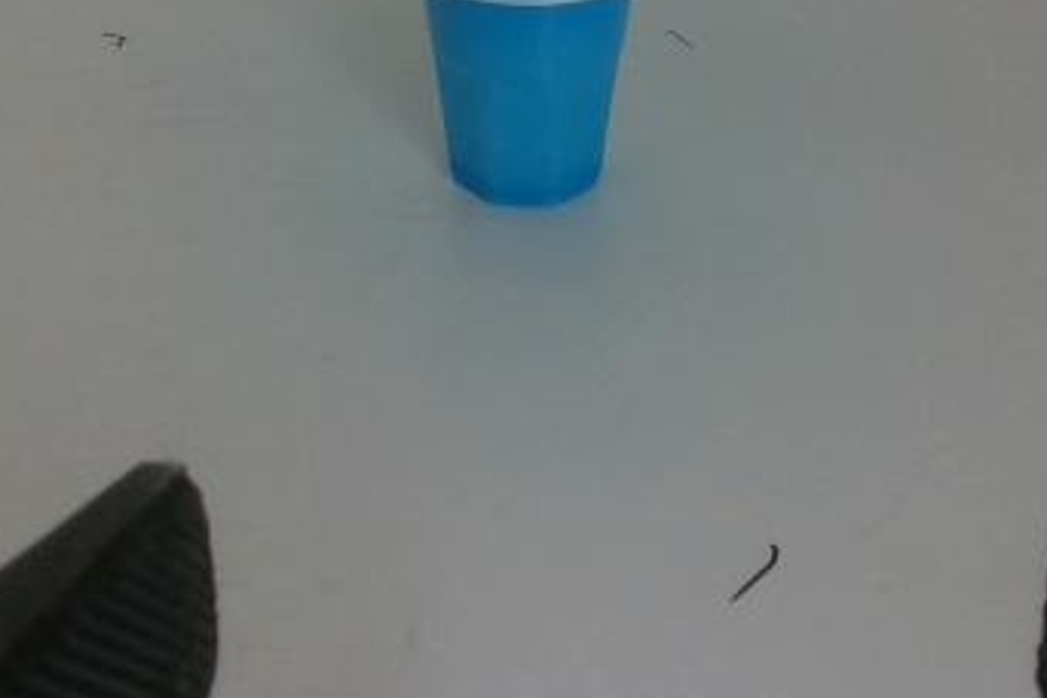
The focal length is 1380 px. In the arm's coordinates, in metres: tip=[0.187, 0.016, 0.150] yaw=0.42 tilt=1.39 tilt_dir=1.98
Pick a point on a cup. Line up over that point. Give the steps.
Cup: at (528, 53)
Going straight down, the gripper lands: below the image
Error right in the image ≈ -0.016 m
Error up in the image ≈ 0.270 m
Image right, in the arm's axes = (cos(yaw), sin(yaw)) = (cos(0.42), sin(0.42)) = (0.913, 0.408)
Image up, in the arm's axes = (-sin(yaw), cos(yaw)) = (-0.408, 0.913)
Move = error right × image right + error up × image up = -0.016 × (0.913, 0.408) + 0.270 × (-0.408, 0.913) = (-0.125, 0.240) m
Target = tip + move = (0.187, 0.016) + (-0.125, 0.240) = (0.062, 0.256) m
Length of the move = √((-0.125)² + 0.240²) = 0.271 m
Lined up before moving (within 0.02 m)? 0.271 ≥ 0.02, so no
